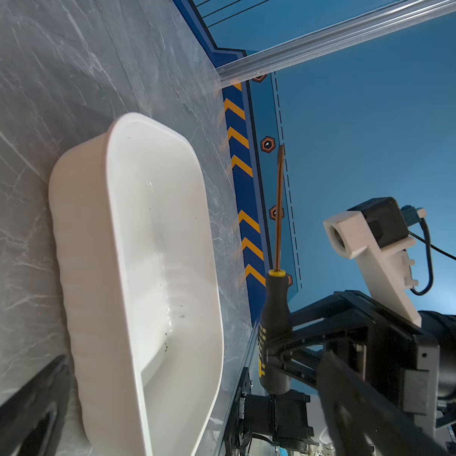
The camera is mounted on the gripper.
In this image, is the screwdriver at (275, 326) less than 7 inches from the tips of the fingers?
Yes
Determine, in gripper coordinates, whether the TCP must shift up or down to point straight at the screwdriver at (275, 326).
Down
